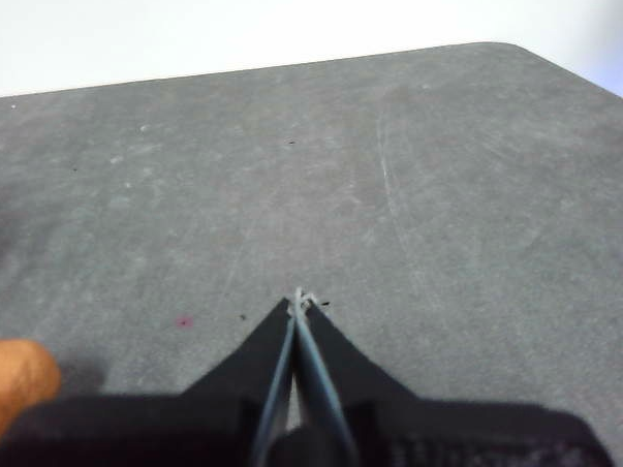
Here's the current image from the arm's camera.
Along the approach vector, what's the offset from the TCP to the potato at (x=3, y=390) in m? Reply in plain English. I'd say 0.050 m.
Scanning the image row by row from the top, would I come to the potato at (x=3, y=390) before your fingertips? No.
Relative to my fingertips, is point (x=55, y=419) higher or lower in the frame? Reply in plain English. Point (x=55, y=419) is lower in the frame.
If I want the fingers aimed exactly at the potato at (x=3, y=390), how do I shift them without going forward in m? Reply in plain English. 0.131 m to the left and 0.074 m down.
